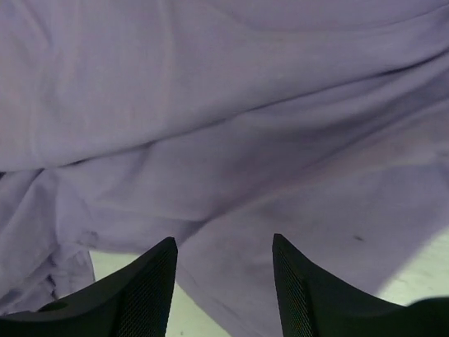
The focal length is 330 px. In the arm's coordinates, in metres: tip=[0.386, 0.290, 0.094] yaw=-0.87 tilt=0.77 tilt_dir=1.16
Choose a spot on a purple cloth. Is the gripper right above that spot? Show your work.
Purple cloth: at (219, 125)
Spot straight below the gripper: (266, 212)
Error right in the image ≈ -0.032 m
Error up in the image ≈ 0.053 m
Image right, in the arm's axes = (cos(yaw), sin(yaw)) = (cos(-0.87), sin(-0.87)) = (0.645, -0.764)
Image up, in the arm's axes = (-sin(yaw), cos(yaw)) = (0.764, 0.645)
Move = error right × image right + error up × image up = -0.032 × (0.645, -0.764) + 0.053 × (0.764, 0.645) = (0.020, 0.059) m
Goal = tip + move = (0.386, 0.290) + (0.020, 0.059) = (0.406, 0.349) m
Distance to move = √(0.020² + 0.059²) = 0.062 m
Lined up (within 0.02 m)? 0.062 ≥ 0.02, so no
